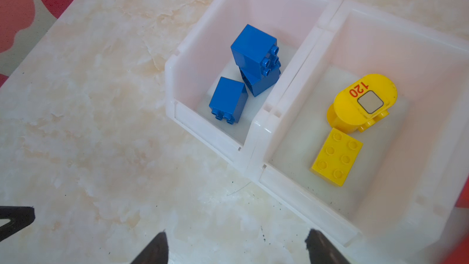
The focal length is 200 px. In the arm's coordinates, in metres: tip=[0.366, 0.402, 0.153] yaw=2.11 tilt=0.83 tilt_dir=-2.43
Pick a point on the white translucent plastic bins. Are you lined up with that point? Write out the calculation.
White translucent plastic bins: at (304, 202)
Spot straight below the gripper: (258, 222)
Offset right in the picture ≈ 0.047 m
Offset up in the picture ≈ 0.018 m
Picture right, in the arm's axes = (cos(yaw), sin(yaw)) = (cos(2.11), sin(2.11)) = (-0.513, 0.858)
Picture up, in the arm's axes = (-sin(yaw), cos(yaw)) = (-0.858, -0.513)
Move = offset right × picture right + offset up × picture up = 0.047 × (-0.513, 0.858) + 0.018 × (-0.858, -0.513) = (-0.040, 0.031) m
Target = tip + move = (0.366, 0.402) + (-0.040, 0.031) = (0.326, 0.433) m
Length of the move = √((-0.040)² + 0.031²) = 0.051 m
Lined up (within 0.02 m)? 0.051 ≥ 0.02, so no
